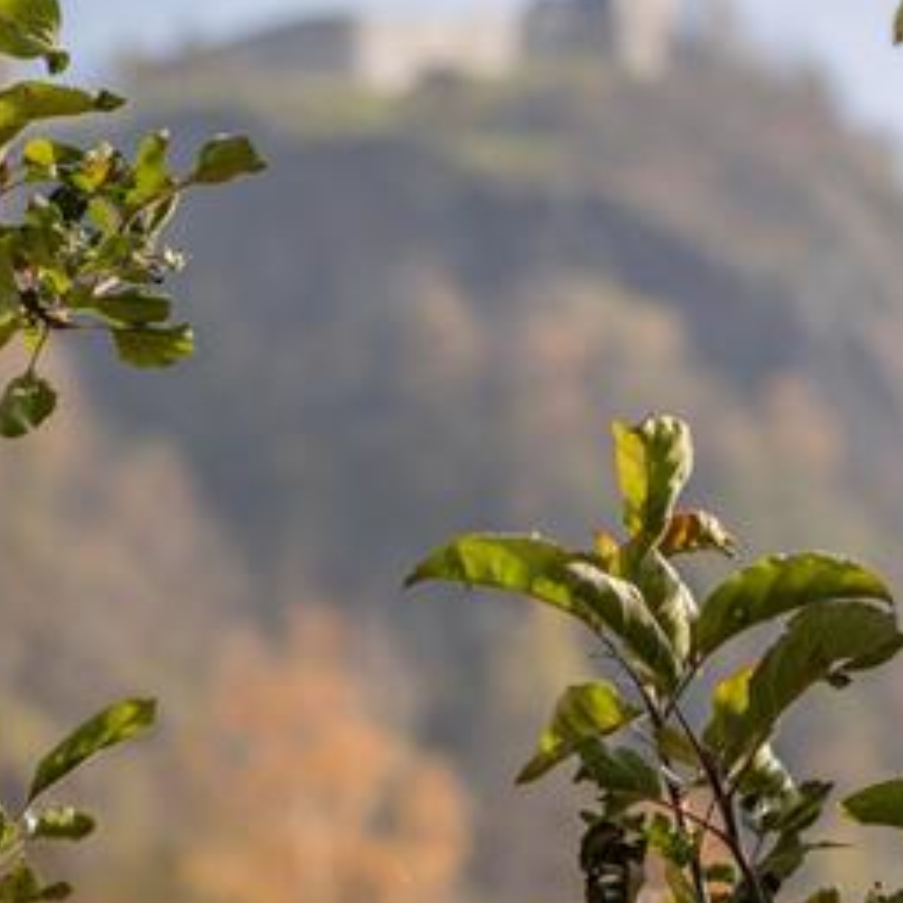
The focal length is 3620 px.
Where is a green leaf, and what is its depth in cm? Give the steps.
Pixel: (554, 589)
Edges: (442, 547), (670, 642)
Size in pixels = sqrt((670 - 442)^2 + (642 - 547)^2) = 247 px
True size ≈ 9.4 cm
Distance = focal length * true size / size in pixels = 3620 * 9.4 / 247 = 137.8 cm
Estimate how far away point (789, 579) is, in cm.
137.6
